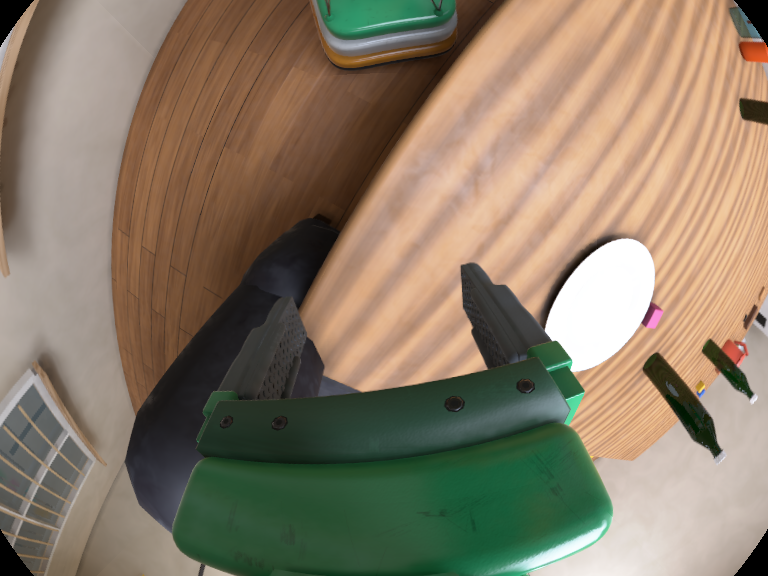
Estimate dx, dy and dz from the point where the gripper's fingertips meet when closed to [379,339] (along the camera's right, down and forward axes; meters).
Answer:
(-0.003, 0.066, 0.234)

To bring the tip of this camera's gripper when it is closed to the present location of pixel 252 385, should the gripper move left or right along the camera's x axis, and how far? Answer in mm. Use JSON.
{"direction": "left", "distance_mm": 46}

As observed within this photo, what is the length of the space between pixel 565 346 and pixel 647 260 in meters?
0.21

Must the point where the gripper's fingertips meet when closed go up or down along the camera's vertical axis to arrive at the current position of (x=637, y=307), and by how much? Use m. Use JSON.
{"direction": "down", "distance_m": 0.028}

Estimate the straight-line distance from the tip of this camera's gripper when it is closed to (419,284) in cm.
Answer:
19.9

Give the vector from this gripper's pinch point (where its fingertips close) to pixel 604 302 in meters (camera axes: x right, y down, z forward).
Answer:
(0.372, 0.016, 0.199)

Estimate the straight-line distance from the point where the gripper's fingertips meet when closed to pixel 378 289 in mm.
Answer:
196

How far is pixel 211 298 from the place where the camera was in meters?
1.22

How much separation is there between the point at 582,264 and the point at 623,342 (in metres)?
0.25

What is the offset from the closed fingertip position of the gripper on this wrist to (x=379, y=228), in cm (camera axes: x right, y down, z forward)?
(-0.2, -7.7, 15.9)

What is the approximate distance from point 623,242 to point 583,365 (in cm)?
24.1

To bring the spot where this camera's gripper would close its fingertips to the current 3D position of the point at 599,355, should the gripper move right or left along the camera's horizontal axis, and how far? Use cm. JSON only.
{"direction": "right", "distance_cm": 41.2}

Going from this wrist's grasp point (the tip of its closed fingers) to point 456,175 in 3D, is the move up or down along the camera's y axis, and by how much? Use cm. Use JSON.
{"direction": "up", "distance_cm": 13.4}

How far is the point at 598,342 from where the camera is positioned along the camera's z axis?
0.39 meters

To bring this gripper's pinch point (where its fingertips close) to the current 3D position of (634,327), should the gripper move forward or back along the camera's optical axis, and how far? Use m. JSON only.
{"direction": "forward", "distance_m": 0.212}

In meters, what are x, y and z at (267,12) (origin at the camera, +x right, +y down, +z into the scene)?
(-0.462, -1.093, 0.612)

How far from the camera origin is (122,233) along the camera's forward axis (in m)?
1.03

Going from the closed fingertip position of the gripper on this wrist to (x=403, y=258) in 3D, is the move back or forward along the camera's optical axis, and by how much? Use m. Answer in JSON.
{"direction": "forward", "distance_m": 0.176}

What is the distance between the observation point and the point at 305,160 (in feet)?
3.06

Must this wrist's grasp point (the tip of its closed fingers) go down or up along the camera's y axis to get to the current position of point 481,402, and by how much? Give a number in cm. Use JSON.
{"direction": "down", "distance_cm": 1.8}
